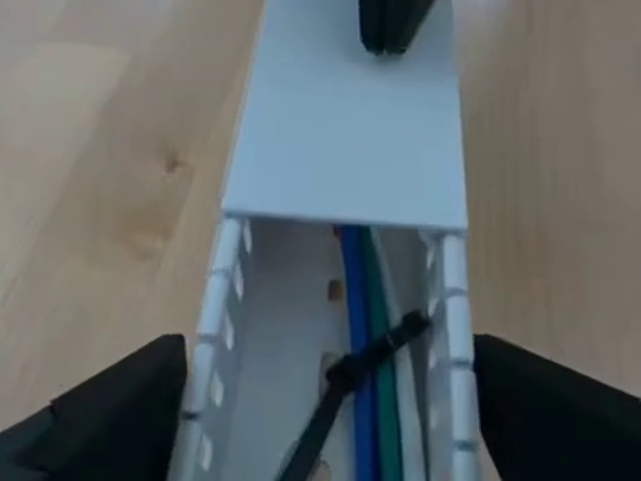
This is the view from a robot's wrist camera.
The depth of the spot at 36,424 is 2.6 in.
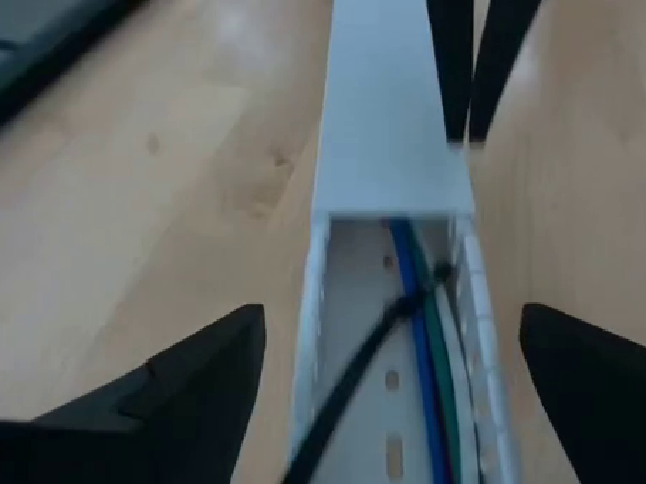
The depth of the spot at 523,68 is 10.3 in.
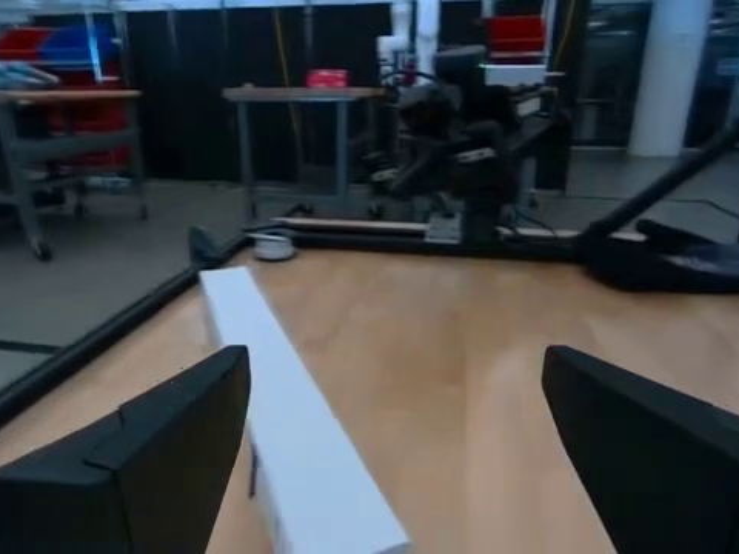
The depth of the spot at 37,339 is 75.3 in.
